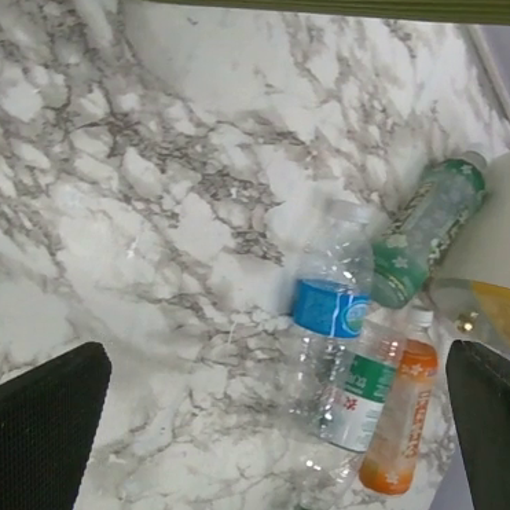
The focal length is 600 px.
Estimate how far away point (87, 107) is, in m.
0.364
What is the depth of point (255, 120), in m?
0.465
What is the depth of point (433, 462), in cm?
89.0
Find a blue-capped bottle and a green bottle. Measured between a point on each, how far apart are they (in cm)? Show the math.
Blue-capped bottle: pixel (334, 276), depth ≈ 53.5 cm
Green bottle: pixel (410, 246), depth ≈ 58.4 cm
Difference across the image ≈ 8.2 cm
Depth difference = 58.4 - 53.5 = 4.9 cm
Straight-line distance = √(difference across the image² + depth difference²) = √(8.2² + 4.9²) = 9.6 cm
